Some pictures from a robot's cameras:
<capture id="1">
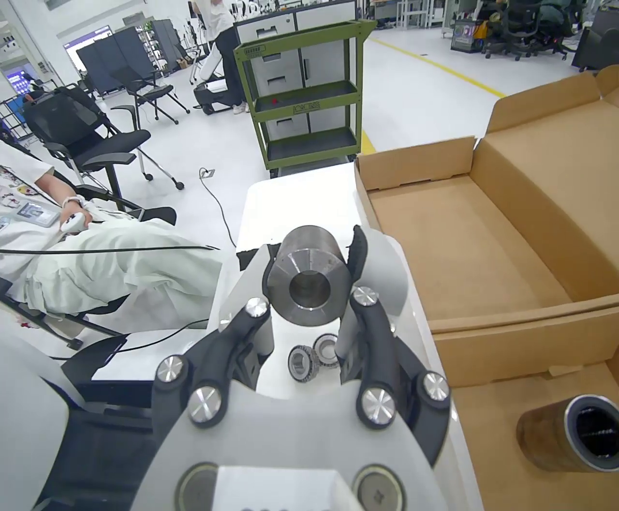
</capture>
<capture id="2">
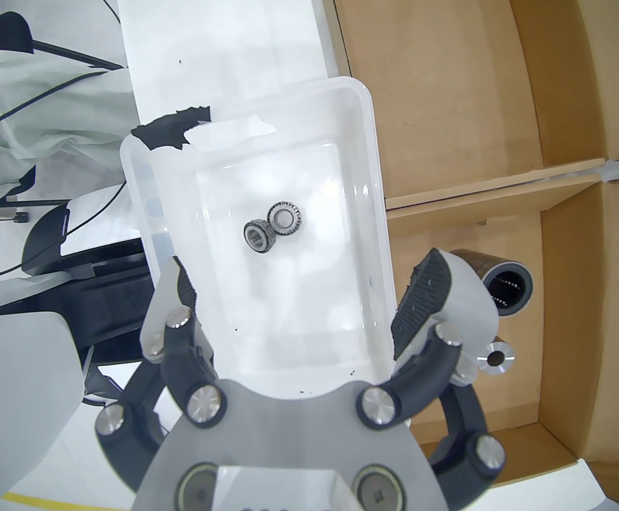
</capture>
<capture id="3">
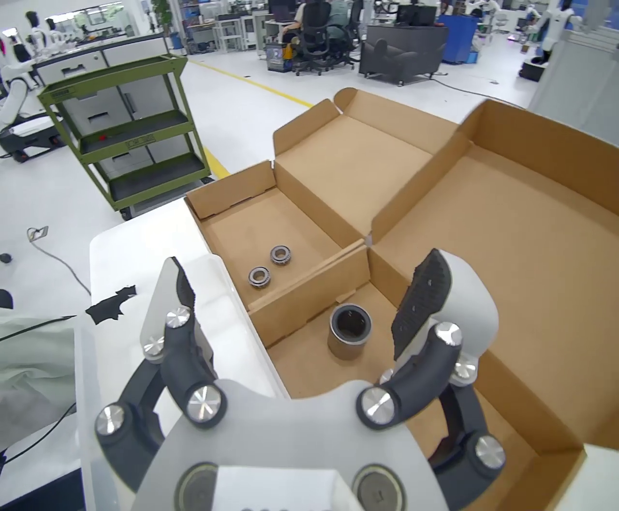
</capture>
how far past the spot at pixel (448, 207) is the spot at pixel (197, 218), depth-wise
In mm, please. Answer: 181 millimetres
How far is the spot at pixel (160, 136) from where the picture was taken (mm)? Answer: 1327 millimetres
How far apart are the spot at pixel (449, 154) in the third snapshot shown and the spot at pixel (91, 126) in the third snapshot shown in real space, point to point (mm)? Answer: 1890 millimetres
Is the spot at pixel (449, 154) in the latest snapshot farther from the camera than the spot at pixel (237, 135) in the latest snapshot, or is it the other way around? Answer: The spot at pixel (237, 135) in the latest snapshot
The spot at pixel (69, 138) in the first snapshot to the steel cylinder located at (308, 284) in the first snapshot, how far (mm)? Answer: 2211 millimetres
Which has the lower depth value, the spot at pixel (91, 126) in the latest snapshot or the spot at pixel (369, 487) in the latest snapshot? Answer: The spot at pixel (369, 487) in the latest snapshot
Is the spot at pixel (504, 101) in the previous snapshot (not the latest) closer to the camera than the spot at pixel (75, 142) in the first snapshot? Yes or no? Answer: Yes
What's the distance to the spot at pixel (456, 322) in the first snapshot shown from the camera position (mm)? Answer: 196 millimetres
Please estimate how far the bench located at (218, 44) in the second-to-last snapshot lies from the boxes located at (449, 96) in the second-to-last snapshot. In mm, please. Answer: 258 millimetres
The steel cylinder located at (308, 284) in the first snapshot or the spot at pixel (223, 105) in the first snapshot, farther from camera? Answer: The spot at pixel (223, 105) in the first snapshot
